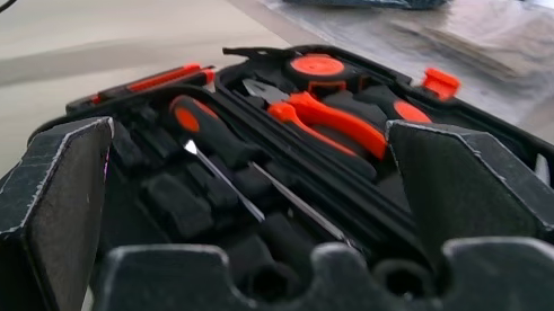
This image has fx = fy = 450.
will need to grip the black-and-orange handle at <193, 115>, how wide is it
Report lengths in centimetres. 2.5
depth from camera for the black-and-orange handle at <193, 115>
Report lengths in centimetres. 32.5
